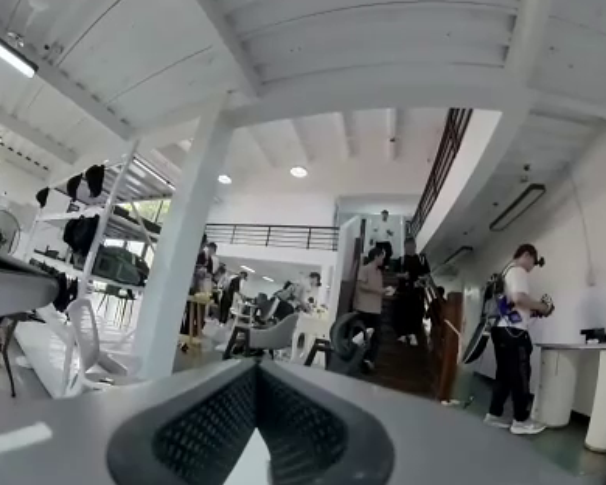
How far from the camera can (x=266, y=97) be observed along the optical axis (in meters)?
1.704

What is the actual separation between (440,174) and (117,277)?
436.5 cm

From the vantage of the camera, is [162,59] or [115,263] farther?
[162,59]

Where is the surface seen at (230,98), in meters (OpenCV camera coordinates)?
(-0.608, -1.294, 1.830)

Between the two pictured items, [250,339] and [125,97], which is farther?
[125,97]

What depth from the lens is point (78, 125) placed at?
209.1cm

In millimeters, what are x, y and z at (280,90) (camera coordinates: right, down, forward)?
(-148, -1218, 1690)

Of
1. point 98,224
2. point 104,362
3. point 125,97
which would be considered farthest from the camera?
point 125,97

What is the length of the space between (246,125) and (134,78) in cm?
124.9

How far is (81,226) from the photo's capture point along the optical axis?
1042 millimetres

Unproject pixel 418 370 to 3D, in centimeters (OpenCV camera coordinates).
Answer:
(163.6, 173.5, 291.1)

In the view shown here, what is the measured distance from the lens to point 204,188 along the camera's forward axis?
5.488ft

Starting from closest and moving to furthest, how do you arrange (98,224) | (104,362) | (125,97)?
(98,224), (104,362), (125,97)

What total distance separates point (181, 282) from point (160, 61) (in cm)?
190.9

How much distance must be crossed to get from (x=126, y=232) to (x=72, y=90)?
1.832 m

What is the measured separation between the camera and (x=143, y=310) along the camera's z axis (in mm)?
1326

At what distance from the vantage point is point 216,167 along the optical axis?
1799 mm

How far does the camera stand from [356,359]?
67.9 centimetres

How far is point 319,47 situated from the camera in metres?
1.430

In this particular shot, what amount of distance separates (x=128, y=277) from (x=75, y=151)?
131.68 inches

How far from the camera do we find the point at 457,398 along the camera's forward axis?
2.324 meters

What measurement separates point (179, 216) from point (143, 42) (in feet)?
5.059
